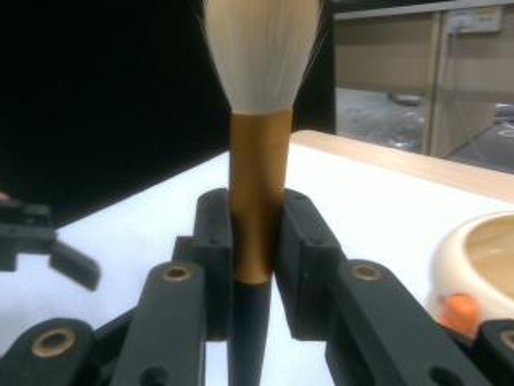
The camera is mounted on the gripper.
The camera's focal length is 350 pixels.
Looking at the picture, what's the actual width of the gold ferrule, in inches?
0.6 in
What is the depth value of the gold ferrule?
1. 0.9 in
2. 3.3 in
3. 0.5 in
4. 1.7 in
2
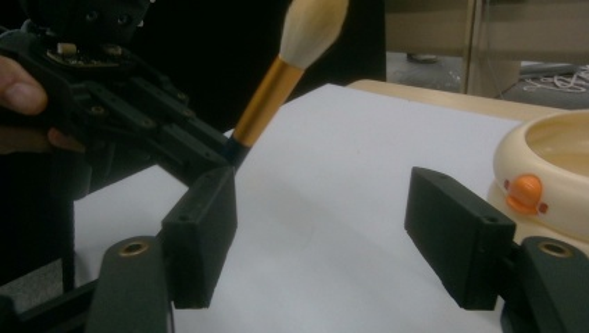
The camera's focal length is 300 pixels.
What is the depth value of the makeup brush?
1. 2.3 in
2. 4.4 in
2
